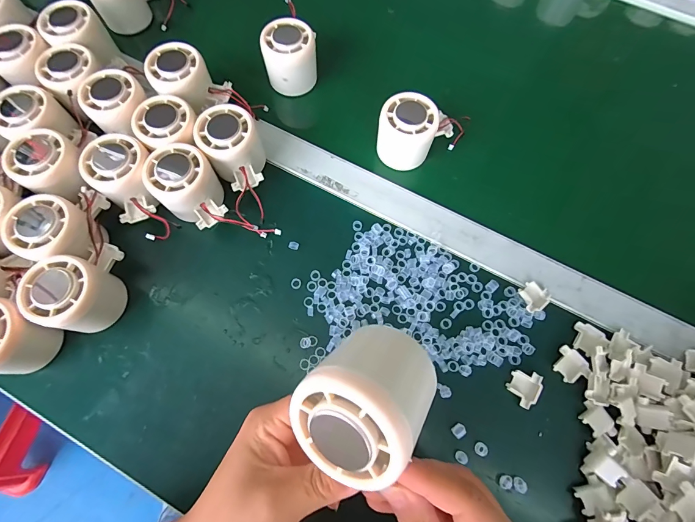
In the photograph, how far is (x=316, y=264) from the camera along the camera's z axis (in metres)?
0.337

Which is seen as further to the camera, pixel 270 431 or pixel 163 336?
pixel 163 336

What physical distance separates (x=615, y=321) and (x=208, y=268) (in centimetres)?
38.2

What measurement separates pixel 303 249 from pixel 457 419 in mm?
202

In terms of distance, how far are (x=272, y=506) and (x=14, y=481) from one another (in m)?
1.111

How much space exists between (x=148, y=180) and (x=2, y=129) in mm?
151

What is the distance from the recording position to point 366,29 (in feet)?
2.028

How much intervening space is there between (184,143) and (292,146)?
0.350ft

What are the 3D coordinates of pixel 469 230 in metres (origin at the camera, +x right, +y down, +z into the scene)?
(0.121, -0.030, 0.353)

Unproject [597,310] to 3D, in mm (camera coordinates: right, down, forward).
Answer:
(231, 46, 328)

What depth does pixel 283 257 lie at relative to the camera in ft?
1.117

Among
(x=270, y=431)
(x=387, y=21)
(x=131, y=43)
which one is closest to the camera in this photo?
(x=270, y=431)

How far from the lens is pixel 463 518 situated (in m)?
0.167

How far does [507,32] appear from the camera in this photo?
57.8cm

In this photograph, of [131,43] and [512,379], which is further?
[131,43]

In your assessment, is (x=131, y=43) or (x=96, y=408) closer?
(x=96, y=408)

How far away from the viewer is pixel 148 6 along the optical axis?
0.432 metres

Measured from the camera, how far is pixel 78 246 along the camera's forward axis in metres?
0.302

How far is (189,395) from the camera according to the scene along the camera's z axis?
300 millimetres

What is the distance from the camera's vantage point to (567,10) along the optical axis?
0.523 metres

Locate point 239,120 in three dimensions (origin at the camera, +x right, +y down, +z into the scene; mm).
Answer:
(-99, -129, 325)

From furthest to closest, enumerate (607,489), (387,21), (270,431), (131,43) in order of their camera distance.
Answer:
(387,21)
(131,43)
(607,489)
(270,431)

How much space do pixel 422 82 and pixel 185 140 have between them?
0.498m
